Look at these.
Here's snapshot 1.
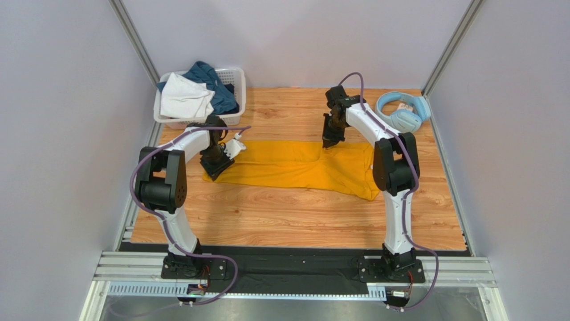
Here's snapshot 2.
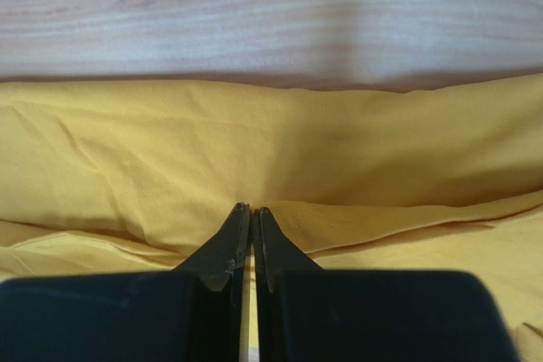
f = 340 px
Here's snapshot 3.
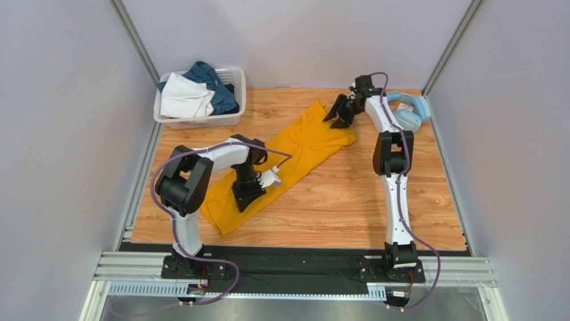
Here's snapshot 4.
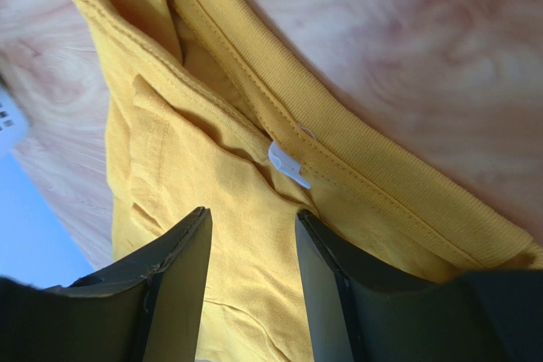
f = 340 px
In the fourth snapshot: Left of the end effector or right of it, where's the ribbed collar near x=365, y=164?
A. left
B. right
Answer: B
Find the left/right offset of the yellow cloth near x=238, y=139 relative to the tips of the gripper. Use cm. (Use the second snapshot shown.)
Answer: Left 0.8 cm.
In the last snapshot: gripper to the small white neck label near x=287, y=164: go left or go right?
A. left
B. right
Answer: B
